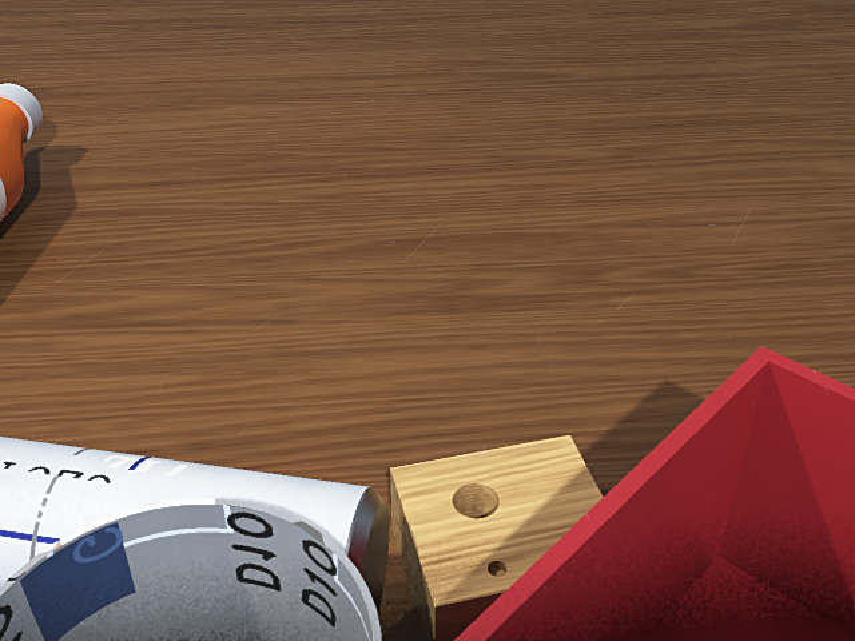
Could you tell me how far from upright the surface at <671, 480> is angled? About 0°.
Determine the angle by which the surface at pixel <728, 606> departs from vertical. About 90°.
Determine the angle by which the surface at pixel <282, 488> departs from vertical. About 72°.
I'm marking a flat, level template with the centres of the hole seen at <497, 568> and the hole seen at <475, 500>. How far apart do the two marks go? About 0.03 metres.
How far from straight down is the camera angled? About 53°.
